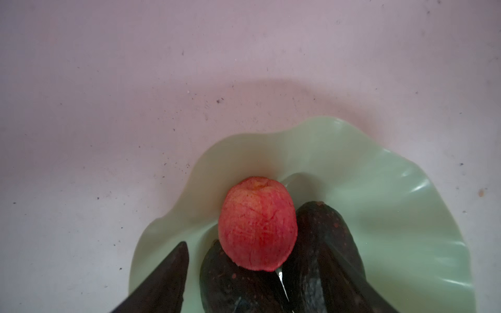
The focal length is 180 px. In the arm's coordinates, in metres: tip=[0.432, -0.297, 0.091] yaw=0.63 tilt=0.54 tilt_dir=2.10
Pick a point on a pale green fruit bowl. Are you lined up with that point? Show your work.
Pale green fruit bowl: pixel (331, 166)
Where the gripper would land: (249, 247)
Gap right in the picture ≈ 0.065 m
Gap up in the picture ≈ 0.044 m
Picture right, in the arm's axes = (cos(yaw), sin(yaw)) = (cos(0.63), sin(0.63)) = (0.808, 0.589)
Picture up, in the arm's axes = (-sin(yaw), cos(yaw)) = (-0.589, 0.808)
Move = gap right * picture right + gap up * picture up = 0.065 * (0.808, 0.589) + 0.044 * (-0.589, 0.808) = (0.027, 0.074) m
Target = tip + move = (0.432, -0.297) + (0.027, 0.074) = (0.459, -0.223) m
Distance to move = sqrt(0.027^2 + 0.074^2) = 0.079 m
Lined up (within 0.02 m)? 0.079 >= 0.02, so no
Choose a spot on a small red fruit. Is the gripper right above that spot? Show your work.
Small red fruit: pixel (258, 225)
Where the gripper would land: (249, 247)
Gap right in the picture ≈ 0.005 m
Gap up in the picture ≈ 0.012 m
Picture right, in the arm's axes = (cos(yaw), sin(yaw)) = (cos(0.63), sin(0.63)) = (0.808, 0.589)
Picture up, in the arm's axes = (-sin(yaw), cos(yaw)) = (-0.589, 0.808)
Move = gap right * picture right + gap up * picture up = 0.005 * (0.808, 0.589) + 0.012 * (-0.589, 0.808) = (-0.003, 0.013) m
Target = tip + move = (0.432, -0.297) + (-0.003, 0.013) = (0.429, -0.284) m
Distance to move = sqrt((-0.003)^2 + 0.013^2) = 0.013 m
Lined up (within 0.02 m)? 0.013 < 0.02, so yes
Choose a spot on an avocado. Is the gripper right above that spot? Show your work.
Avocado: pixel (237, 289)
Where the gripper would land: (249, 247)
Gap right in the picture ≈ -0.007 m
Gap up in the picture ≈ -0.033 m
Picture right, in the arm's axes = (cos(yaw), sin(yaw)) = (cos(0.63), sin(0.63)) = (0.808, 0.589)
Picture up, in the arm's axes = (-sin(yaw), cos(yaw)) = (-0.589, 0.808)
Move = gap right * picture right + gap up * picture up = -0.007 * (0.808, 0.589) + (-0.033) * (-0.589, 0.808) = (0.014, -0.031) m
Target = tip + move = (0.432, -0.297) + (0.014, -0.031) = (0.446, -0.328) m
Distance to move = sqrt(0.014^2 + (-0.031)^2) = 0.034 m
Lined up (within 0.02 m)? 0.034 >= 0.02, so no
